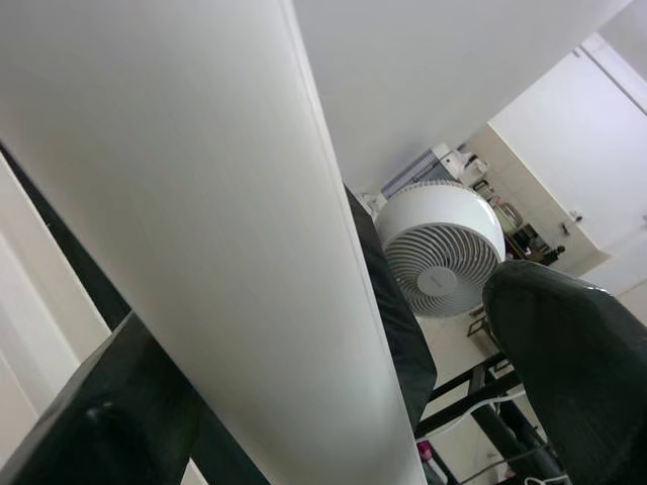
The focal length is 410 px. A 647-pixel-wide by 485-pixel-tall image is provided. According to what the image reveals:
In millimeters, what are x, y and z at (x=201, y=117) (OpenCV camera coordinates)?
(-15, -14, 47)

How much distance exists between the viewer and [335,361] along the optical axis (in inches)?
2.46

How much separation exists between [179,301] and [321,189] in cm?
2.5

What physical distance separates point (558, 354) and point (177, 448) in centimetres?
6.5

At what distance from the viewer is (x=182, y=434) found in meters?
0.065

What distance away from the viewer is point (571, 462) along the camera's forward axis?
0.069m

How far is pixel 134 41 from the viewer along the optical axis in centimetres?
4.3

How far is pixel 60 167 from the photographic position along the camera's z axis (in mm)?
50

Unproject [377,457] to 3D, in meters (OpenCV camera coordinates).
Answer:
(0.009, 0.040, 0.076)

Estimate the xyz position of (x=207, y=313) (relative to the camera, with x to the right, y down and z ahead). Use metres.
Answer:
(-0.017, 0.010, 0.056)

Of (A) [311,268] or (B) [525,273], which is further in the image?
(B) [525,273]

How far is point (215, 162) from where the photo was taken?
0.050 m

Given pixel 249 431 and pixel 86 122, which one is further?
pixel 249 431

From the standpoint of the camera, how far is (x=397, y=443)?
0.079 m

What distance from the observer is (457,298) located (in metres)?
0.813

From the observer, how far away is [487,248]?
0.745 metres

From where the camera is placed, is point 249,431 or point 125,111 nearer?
point 125,111

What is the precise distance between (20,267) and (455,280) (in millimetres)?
704

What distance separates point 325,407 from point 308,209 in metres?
0.033

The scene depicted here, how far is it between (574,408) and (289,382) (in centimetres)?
4.7

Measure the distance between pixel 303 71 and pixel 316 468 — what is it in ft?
0.220
